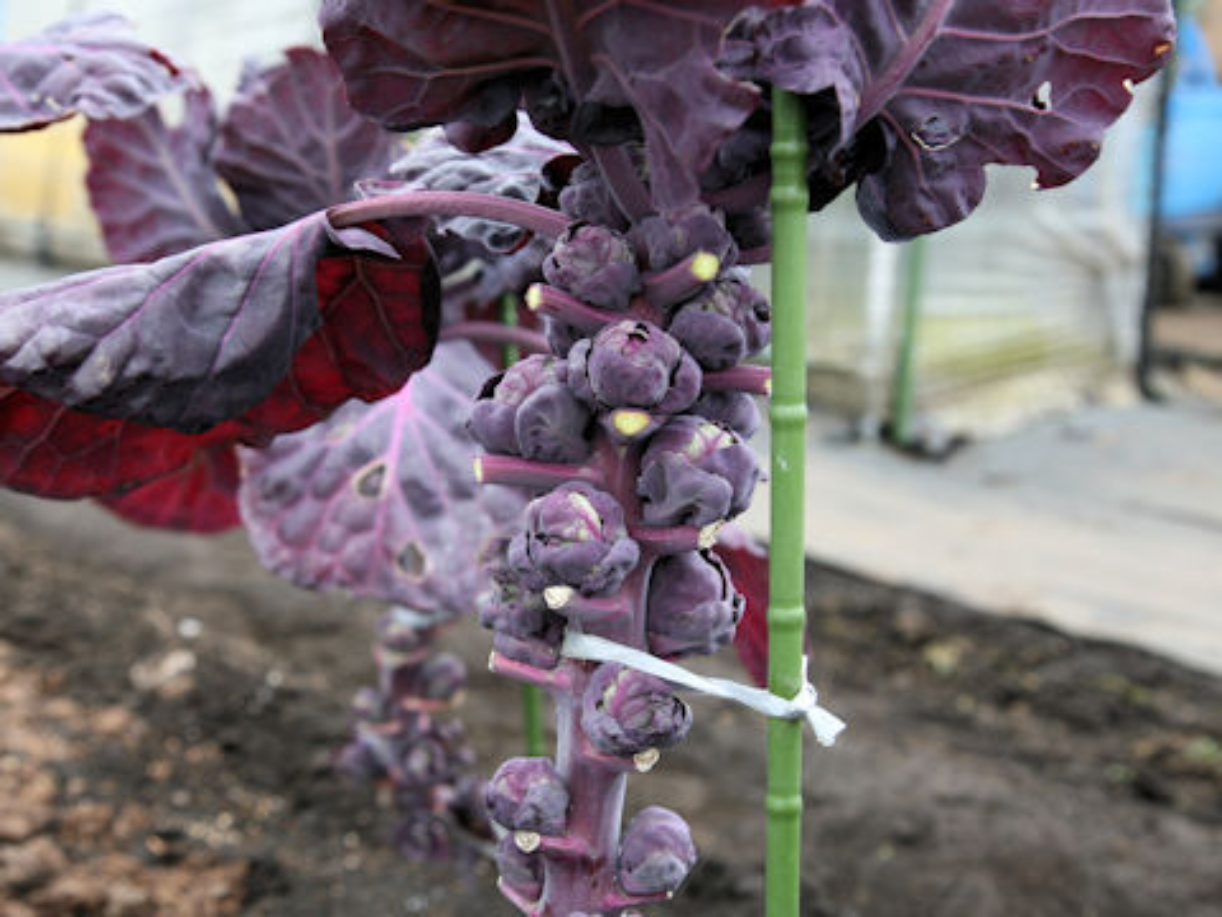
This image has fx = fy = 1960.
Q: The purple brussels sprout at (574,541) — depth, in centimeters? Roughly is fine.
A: 57 cm
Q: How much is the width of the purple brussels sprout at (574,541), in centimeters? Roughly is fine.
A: 4 cm
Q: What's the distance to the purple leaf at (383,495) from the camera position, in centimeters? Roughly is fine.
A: 84 cm
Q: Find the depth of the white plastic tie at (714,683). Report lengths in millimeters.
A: 603 mm
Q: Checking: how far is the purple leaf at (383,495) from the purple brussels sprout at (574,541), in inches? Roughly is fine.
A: 11 in
